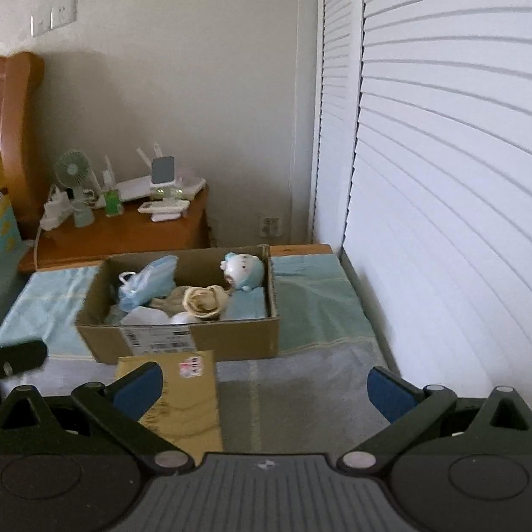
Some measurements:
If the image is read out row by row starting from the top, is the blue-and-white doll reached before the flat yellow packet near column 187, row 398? yes
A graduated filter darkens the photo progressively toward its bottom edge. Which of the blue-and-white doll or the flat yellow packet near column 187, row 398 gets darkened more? the flat yellow packet
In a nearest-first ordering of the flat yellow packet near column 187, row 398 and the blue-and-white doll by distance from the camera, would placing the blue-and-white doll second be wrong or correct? correct
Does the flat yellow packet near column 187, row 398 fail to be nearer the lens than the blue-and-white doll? no
